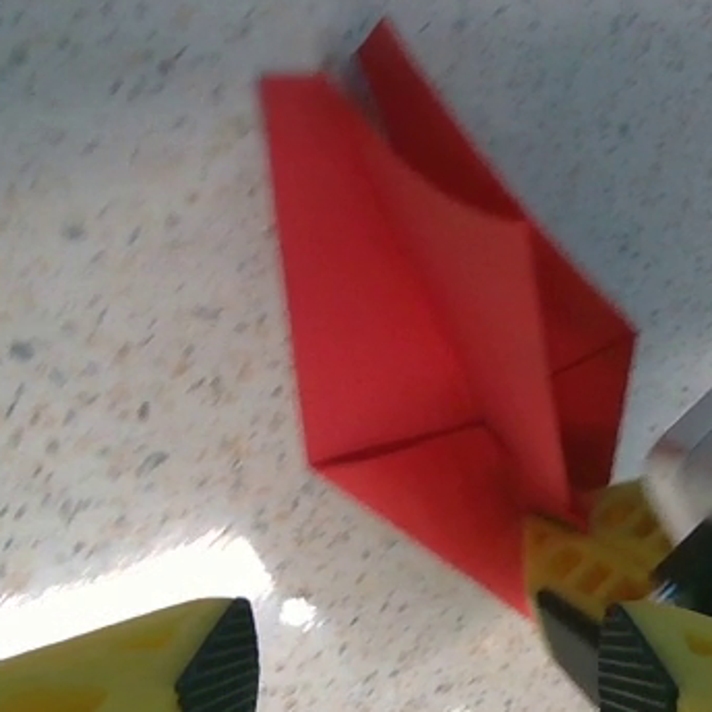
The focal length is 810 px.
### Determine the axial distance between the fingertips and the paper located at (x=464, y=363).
127mm in the pointing direction.

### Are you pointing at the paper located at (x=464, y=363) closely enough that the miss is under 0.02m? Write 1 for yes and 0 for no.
0

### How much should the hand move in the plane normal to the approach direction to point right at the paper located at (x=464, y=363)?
Move 10mm right and 32mm down.

